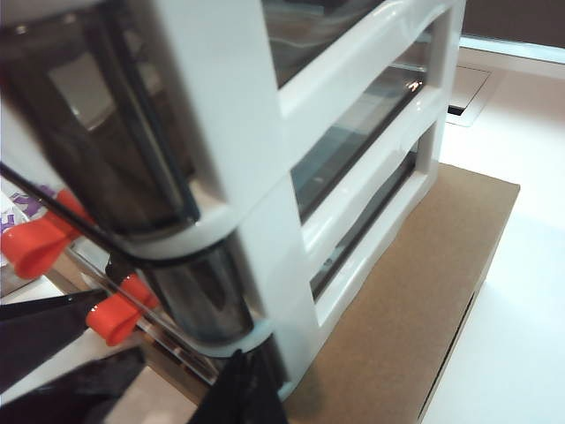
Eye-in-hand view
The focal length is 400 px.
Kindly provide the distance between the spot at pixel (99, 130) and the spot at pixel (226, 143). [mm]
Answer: 22 mm
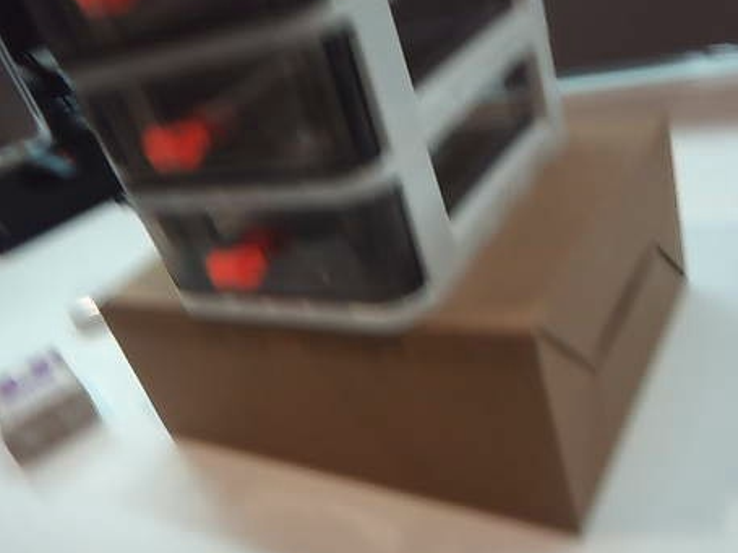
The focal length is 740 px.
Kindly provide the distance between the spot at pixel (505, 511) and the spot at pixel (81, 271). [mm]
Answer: 527 mm
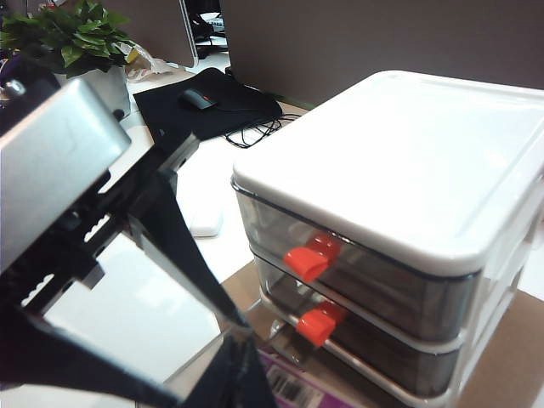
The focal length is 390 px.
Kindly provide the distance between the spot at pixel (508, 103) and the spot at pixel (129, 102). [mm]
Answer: 935 mm
